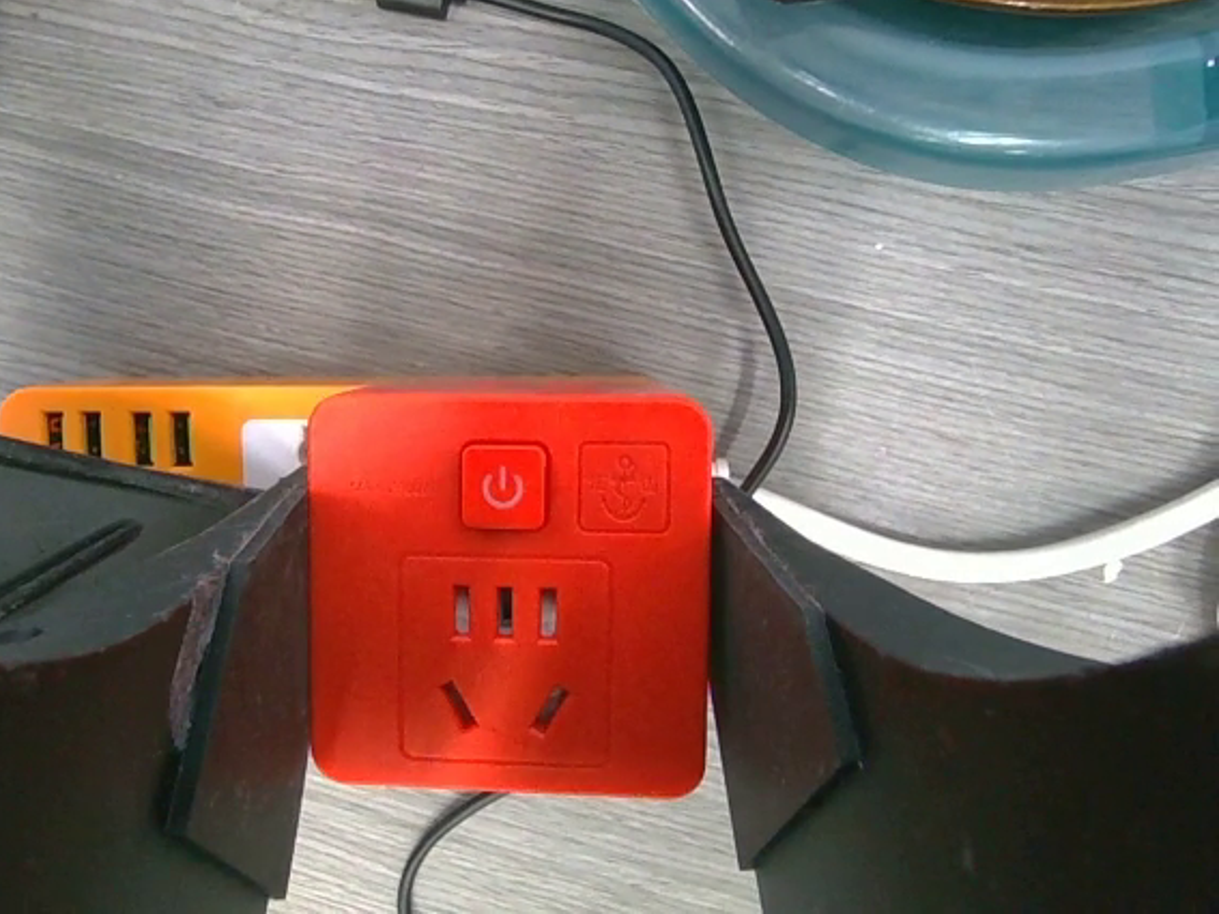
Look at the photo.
**Question:** How wide does the red cube socket measure? Measure in cm.
**Answer:** 5.6 centimetres

**Question:** What distance is there between the teal tray located at (949,95) and the red cube socket located at (510,536)? Measure in cm.
**Answer:** 8.7 centimetres

